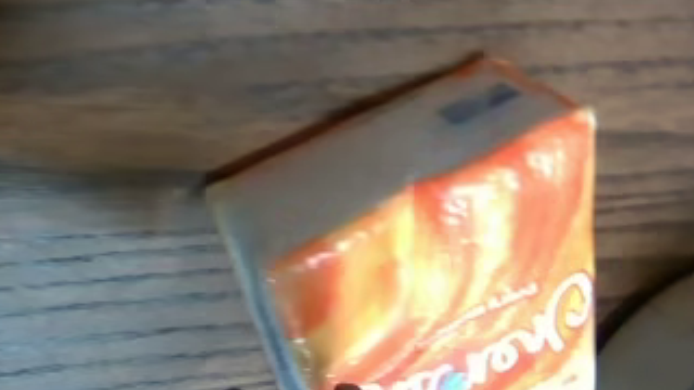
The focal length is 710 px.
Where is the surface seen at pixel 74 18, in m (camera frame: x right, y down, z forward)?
(-0.035, -0.023, 0.086)

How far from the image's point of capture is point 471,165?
9.7cm

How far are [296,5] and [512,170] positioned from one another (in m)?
0.038

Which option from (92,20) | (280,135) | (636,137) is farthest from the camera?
(636,137)

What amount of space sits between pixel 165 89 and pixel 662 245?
123 mm

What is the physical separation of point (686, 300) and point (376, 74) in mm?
100

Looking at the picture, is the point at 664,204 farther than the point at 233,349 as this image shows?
Yes

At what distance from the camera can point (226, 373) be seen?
12.9 cm

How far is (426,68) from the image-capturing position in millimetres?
114

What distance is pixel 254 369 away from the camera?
132 millimetres

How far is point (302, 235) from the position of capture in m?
0.092

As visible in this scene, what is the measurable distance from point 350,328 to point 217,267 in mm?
31

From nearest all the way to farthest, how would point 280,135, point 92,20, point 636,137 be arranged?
1. point 92,20
2. point 280,135
3. point 636,137

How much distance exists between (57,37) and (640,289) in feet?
0.468

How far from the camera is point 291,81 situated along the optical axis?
105 mm

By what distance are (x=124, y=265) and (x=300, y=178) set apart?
0.104 ft

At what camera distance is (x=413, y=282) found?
0.097m

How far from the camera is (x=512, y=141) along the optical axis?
0.325ft

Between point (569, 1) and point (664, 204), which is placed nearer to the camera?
point (569, 1)

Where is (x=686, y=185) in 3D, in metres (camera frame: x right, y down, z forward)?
(0.073, -0.002, 0.160)

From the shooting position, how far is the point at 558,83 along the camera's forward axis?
0.422 ft

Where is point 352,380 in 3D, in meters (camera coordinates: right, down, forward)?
(0.000, 0.025, 0.097)
